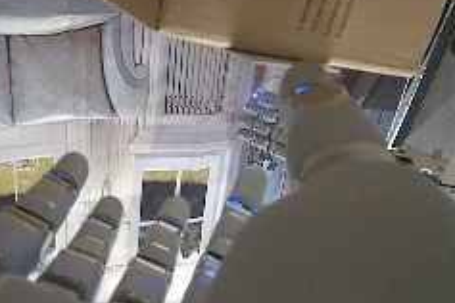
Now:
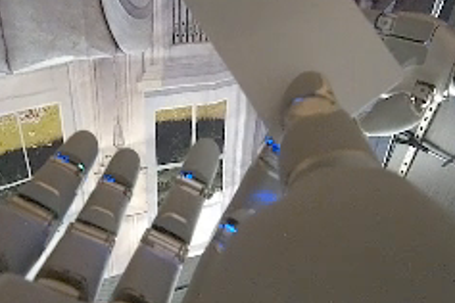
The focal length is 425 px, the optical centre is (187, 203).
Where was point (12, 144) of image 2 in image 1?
[5, 190]
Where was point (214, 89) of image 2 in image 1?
[199, 156]
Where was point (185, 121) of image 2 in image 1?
[170, 183]
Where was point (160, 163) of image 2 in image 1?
[143, 220]
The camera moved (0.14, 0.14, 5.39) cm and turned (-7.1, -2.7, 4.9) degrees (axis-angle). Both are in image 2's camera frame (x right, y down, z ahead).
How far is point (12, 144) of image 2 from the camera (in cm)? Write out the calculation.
In image 1: (5, 190)
Lens distortion: small
With the camera's turn undone = (5, 190) rotated by (7.1, 2.7, -4.9) degrees = (24, 152)
Shift in x = 24 - 12 = 12 px
Pixels from centre = 24 - 187 = -163 px
Depth = (focal length × move right - pixels from centre × move ahead) / shift = (425 × 0.14 - (-163) × 5.39) / 12 = (59.5 - (-878.57)) / 12 = 938.07 / 12 = 78.2 cm
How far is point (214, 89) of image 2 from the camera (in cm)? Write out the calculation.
In image 1: (199, 156)
Lens distortion: small, but non-square pixels can throw off triangulation
Estimated depth ≈ 89.3 cm
